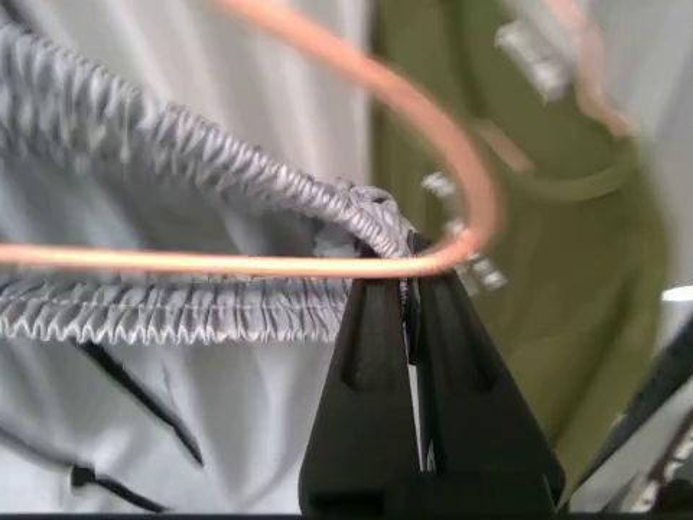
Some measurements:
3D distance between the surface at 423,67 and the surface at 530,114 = 12.7 cm
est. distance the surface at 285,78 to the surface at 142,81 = 41.8 cm
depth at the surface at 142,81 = 126.8 cm
